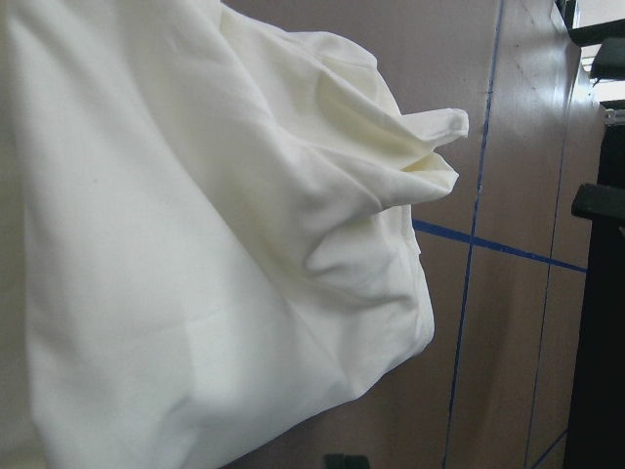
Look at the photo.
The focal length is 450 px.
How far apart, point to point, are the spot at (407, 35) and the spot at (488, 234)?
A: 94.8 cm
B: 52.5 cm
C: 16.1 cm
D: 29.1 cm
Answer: D: 29.1 cm
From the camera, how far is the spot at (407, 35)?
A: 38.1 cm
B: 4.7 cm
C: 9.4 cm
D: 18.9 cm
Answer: A: 38.1 cm
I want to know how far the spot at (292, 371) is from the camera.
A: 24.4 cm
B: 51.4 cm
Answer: A: 24.4 cm
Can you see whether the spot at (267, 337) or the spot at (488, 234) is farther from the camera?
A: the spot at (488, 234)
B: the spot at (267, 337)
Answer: A: the spot at (488, 234)
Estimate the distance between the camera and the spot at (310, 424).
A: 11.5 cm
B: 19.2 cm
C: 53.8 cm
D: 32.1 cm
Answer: D: 32.1 cm
